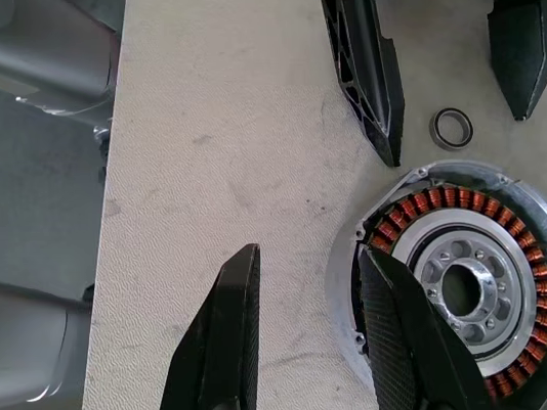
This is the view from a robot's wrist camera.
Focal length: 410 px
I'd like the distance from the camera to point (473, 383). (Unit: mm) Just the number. 63
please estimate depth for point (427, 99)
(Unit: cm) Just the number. 18.2
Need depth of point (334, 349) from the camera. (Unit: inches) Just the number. 5.9
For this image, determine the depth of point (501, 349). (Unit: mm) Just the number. 136
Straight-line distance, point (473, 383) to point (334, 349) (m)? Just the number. 0.092
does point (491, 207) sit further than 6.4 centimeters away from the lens yes
